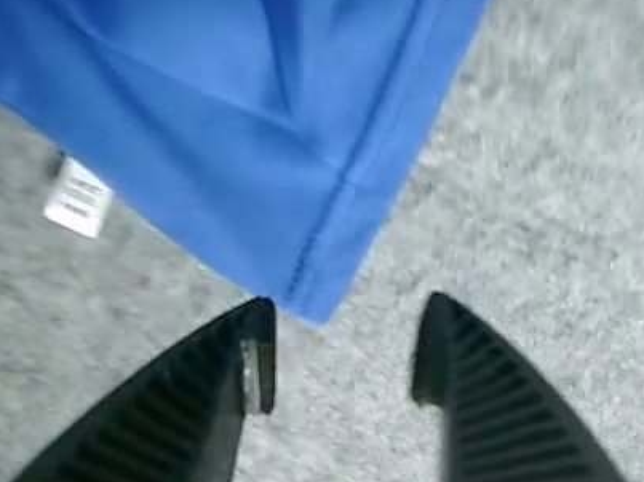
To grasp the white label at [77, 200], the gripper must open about 1.6 cm.
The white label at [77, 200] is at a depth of 20.5 cm.
